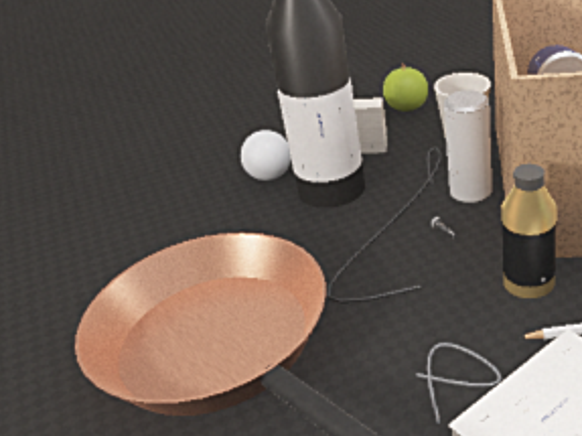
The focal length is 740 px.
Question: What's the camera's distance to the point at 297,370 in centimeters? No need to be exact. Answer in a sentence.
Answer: The camera is separated from the point at 297,370 by 73 cm.

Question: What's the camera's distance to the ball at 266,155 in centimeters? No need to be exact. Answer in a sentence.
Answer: The camera is separated from the ball at 266,155 by 98 cm.

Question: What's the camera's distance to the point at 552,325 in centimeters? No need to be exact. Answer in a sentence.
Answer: The camera is separated from the point at 552,325 by 71 cm.

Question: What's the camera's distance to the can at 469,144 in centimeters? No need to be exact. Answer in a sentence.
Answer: The camera is separated from the can at 469,144 by 85 cm.

